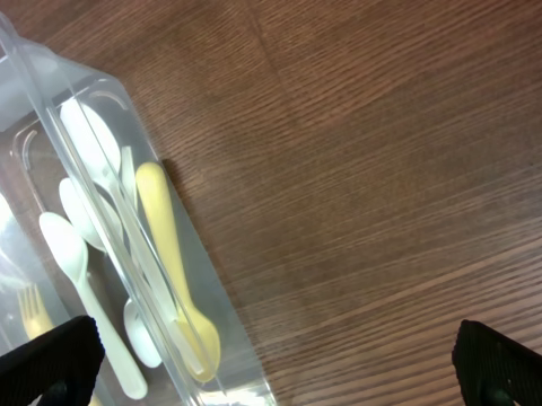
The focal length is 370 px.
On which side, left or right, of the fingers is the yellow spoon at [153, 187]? left
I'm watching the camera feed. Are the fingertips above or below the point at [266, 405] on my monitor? above
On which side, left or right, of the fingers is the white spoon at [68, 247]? left
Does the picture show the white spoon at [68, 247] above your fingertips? yes
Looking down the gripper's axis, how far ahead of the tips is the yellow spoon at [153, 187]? around 0.157 m
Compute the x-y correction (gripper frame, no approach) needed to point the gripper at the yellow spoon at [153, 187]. left: 0.085 m and down: 0.023 m
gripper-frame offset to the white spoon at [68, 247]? left: 0.154 m, down: 0.071 m and forward: 0.157 m
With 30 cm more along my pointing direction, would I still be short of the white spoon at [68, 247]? no
